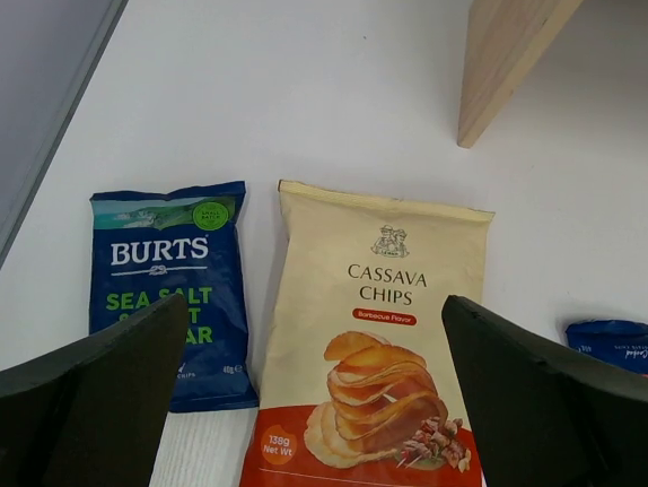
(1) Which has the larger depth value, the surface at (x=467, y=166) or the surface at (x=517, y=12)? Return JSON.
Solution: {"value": "surface at (x=467, y=166)"}
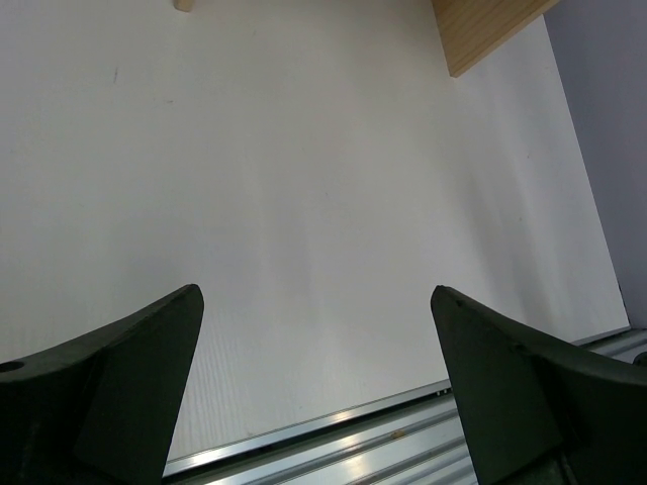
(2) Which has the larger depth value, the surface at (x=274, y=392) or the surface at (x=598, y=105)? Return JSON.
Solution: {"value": "surface at (x=598, y=105)"}
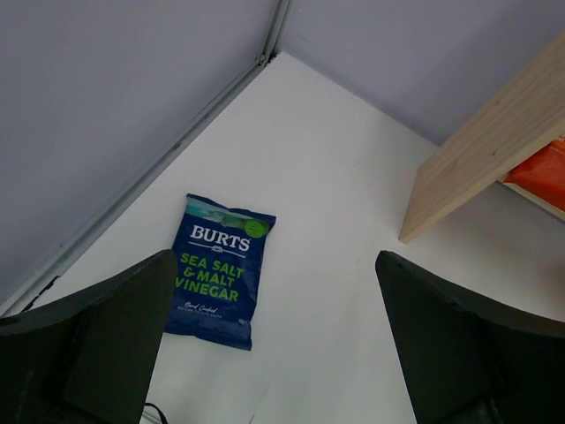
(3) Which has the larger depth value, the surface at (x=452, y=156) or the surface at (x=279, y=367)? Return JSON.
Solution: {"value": "surface at (x=452, y=156)"}
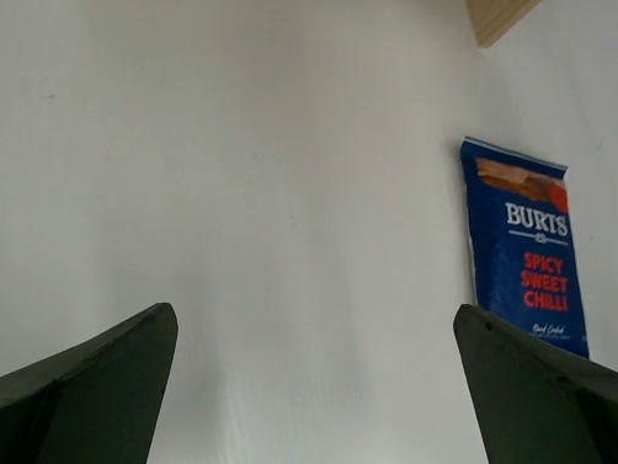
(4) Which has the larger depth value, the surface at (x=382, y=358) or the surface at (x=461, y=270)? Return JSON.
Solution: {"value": "surface at (x=461, y=270)"}
